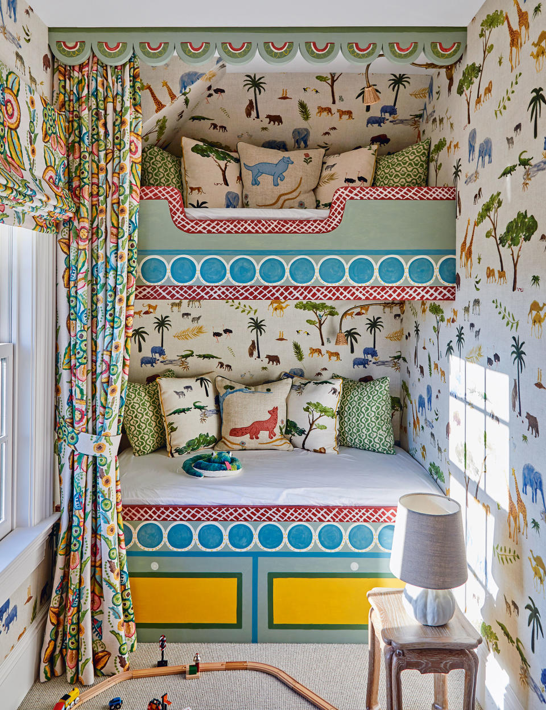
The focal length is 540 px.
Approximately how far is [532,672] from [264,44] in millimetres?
2590

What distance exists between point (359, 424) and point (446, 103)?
1735 mm

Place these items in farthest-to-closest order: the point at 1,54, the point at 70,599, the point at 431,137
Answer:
1. the point at 431,137
2. the point at 70,599
3. the point at 1,54

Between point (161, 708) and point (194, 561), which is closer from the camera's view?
point (161, 708)

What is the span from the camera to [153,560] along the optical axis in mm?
2486

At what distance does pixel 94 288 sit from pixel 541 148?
1.79 meters

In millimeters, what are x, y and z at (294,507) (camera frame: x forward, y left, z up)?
(2480, -98, -696)

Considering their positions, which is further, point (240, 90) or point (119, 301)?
point (240, 90)

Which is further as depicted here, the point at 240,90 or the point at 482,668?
the point at 240,90

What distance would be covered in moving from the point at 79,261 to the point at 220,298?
2.10ft

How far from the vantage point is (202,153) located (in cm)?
290

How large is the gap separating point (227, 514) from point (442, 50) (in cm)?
226

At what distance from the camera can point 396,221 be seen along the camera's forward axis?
2.52 metres

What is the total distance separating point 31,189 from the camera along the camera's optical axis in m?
1.91

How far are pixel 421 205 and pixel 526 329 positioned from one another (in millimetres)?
964

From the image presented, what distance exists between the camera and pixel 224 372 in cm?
337

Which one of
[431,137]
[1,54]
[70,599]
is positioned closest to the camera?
[1,54]

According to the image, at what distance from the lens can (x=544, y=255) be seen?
5.48 ft

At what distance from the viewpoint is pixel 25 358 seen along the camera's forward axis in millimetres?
2234

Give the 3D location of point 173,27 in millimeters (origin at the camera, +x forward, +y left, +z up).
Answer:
(2326, 426, 1405)

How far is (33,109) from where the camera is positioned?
80.5 inches

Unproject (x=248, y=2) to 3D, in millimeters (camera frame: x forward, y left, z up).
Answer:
(2121, 97, 1379)

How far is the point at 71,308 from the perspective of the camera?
2.34 metres
